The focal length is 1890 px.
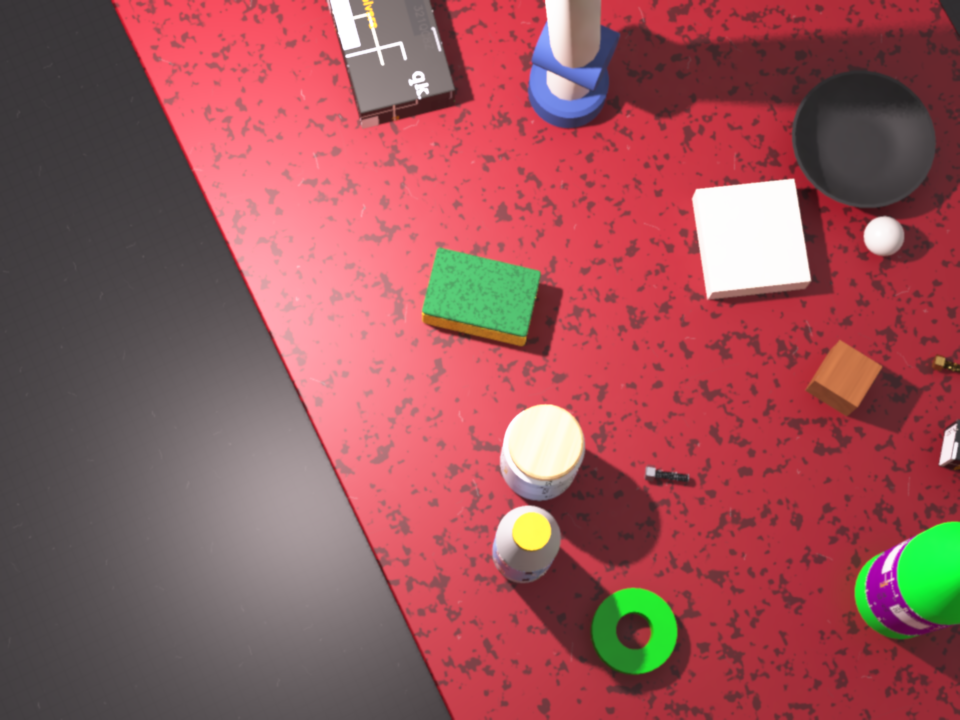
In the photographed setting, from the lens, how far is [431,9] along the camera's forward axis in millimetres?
1689

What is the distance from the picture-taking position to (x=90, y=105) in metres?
2.410

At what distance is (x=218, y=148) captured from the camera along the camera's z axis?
1.700m

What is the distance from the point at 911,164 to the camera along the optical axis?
1.699 m

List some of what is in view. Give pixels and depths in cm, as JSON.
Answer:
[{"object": "bolt", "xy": [664, 474], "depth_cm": 163.8}, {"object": "sponge", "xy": [480, 296], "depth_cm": 163.6}]

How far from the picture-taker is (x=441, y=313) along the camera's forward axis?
1631 mm

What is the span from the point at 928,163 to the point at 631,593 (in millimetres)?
468

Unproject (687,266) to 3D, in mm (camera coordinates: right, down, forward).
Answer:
(186, -84, 1688)

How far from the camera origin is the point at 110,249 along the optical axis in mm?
2370

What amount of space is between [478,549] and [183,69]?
51.2 cm

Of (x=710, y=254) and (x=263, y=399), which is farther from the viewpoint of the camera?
(x=263, y=399)

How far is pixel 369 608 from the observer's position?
2281mm

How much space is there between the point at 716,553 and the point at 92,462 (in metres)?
0.960

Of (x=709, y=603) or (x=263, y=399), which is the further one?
(x=263, y=399)

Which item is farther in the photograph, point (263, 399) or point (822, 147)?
point (263, 399)

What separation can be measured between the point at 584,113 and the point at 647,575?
412mm

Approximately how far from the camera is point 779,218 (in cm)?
167.1

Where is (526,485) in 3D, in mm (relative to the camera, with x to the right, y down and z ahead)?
(39, 104, 1571)
